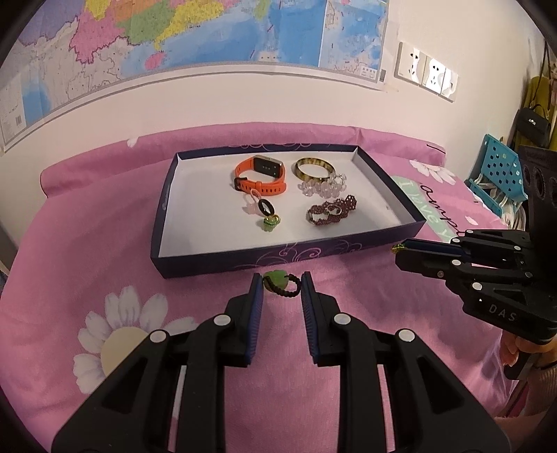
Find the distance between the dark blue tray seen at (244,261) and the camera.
around 7.0 inches
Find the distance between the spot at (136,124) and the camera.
around 11.1 inches
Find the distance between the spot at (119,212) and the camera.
around 8.6 inches
